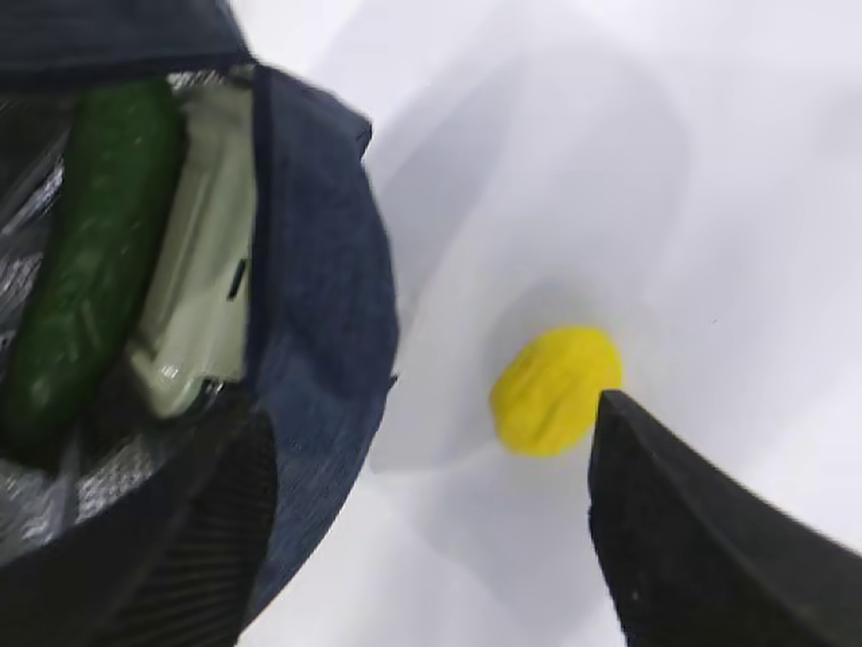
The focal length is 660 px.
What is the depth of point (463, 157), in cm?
39.0
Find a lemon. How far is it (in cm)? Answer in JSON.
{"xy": [555, 391], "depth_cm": 33.4}
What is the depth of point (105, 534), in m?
0.075
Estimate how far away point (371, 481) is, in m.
0.374
